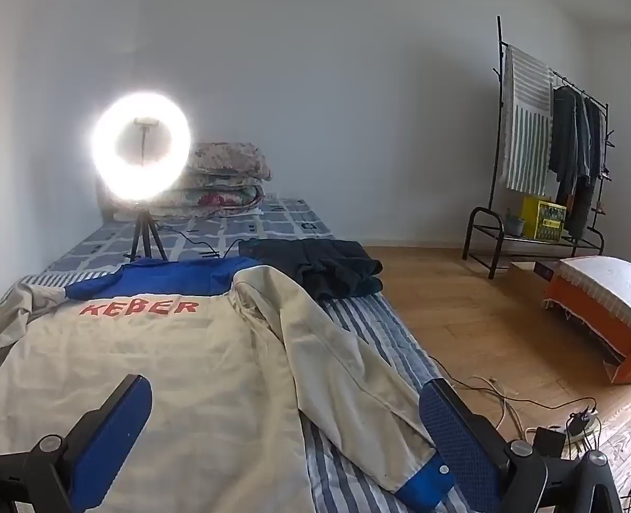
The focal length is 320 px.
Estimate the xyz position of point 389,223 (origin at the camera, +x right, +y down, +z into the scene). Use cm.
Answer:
(49.7, -22.4, 212.4)

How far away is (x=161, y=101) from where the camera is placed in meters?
0.779

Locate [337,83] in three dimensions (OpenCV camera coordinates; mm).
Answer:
(154, -1023, 1708)

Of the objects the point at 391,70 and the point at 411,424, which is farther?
the point at 391,70

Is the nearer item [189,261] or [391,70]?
[189,261]

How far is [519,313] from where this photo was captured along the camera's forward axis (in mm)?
1356

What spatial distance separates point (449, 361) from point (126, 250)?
46.29 inches

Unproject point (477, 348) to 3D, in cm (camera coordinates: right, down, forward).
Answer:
(63.4, 33.7, 109.3)

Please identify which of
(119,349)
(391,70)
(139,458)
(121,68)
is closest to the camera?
(139,458)

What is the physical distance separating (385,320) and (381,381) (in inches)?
8.35

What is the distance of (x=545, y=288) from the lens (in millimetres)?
1413

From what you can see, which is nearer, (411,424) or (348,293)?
(411,424)

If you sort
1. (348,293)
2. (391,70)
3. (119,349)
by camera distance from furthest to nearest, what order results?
1. (391,70)
2. (348,293)
3. (119,349)

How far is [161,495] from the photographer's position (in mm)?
266

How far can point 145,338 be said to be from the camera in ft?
1.670

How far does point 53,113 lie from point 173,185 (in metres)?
0.620

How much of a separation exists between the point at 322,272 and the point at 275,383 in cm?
34.6

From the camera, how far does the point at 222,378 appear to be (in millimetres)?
446

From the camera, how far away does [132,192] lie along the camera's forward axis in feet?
2.545

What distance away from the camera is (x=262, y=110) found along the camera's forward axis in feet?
5.513

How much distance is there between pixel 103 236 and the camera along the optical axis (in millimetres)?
1053

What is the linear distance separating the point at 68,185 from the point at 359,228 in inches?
66.16

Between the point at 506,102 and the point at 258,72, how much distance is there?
160.2 centimetres
